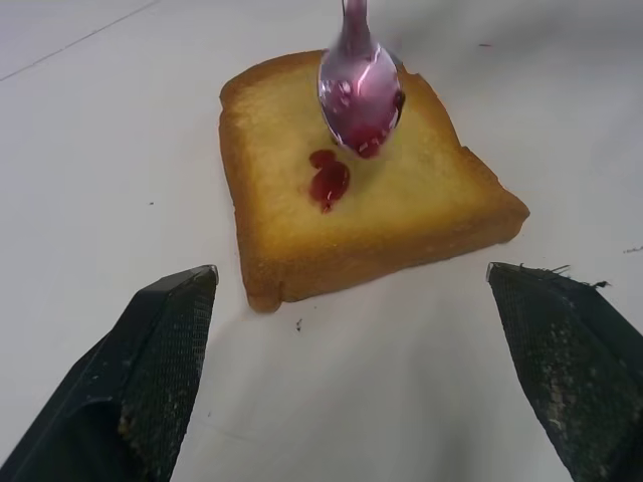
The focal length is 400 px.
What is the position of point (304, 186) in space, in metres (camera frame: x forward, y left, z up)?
(0.163, 0.007, 0.024)

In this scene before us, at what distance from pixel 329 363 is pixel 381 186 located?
0.072 m

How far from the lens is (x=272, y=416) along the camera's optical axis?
0.429 feet

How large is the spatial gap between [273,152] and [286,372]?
0.306 ft

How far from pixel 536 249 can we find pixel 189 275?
138mm

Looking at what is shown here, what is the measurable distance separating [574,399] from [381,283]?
3.58 inches

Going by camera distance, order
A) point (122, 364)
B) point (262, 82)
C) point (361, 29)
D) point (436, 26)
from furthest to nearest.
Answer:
point (436, 26)
point (262, 82)
point (361, 29)
point (122, 364)

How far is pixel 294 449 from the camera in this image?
0.125m

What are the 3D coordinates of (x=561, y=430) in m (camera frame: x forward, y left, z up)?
(0.073, -0.045, -0.035)

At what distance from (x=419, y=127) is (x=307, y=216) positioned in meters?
0.071

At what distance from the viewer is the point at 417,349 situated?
140 millimetres

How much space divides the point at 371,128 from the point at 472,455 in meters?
0.105

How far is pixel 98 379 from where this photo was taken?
0.195 feet

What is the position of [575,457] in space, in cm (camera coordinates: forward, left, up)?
(6.9, -4.5, -3.8)

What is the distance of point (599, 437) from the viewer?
6.4 centimetres

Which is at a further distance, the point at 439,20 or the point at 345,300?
the point at 439,20

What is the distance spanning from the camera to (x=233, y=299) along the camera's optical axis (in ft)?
0.513

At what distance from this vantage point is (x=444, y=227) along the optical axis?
15.1 centimetres

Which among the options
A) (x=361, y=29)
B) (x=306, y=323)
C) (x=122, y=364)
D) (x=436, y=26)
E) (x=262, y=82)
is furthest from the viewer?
(x=436, y=26)

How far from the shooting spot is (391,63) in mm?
126

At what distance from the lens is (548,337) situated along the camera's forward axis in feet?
0.253

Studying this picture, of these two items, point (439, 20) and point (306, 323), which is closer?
point (306, 323)
